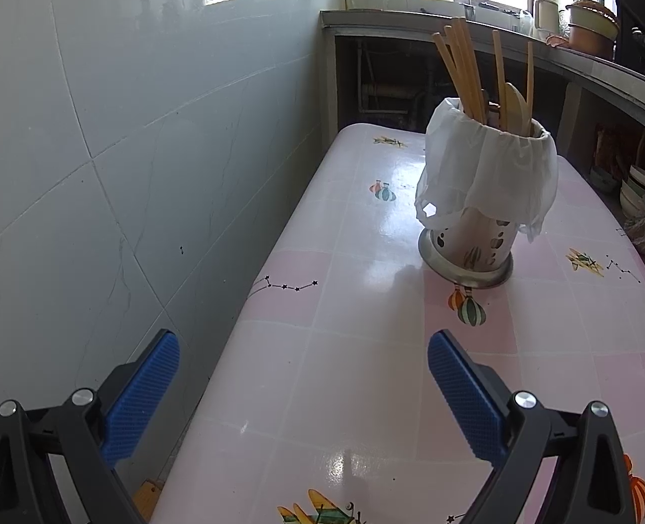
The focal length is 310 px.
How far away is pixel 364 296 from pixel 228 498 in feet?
0.700

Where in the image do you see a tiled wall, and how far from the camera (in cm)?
(74, 162), 26.9 cm

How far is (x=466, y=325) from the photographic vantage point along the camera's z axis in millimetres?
265

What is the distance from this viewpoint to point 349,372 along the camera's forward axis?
235mm

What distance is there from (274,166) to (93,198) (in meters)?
0.597

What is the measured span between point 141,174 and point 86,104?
0.479 ft

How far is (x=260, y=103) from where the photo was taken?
68.8 cm

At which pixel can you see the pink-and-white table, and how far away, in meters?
(350, 363), 0.241 meters

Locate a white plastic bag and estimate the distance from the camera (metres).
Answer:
(488, 173), 0.208 metres

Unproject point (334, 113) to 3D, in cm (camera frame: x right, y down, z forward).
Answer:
(6.2, -65.8, 125.8)

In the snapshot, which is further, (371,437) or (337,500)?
(371,437)

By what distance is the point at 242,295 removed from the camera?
810 millimetres

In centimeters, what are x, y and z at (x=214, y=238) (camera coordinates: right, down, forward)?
(-23.0, -4.9, 62.8)

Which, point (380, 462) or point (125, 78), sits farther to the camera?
point (125, 78)

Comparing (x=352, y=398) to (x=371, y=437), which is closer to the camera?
(x=371, y=437)

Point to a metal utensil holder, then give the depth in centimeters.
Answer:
(474,242), 27.8 centimeters

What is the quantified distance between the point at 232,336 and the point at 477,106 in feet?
0.968

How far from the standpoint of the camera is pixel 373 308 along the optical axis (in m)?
0.283

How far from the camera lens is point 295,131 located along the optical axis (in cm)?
95.0

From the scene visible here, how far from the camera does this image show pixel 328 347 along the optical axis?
0.830 ft

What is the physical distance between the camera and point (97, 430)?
0.052 meters
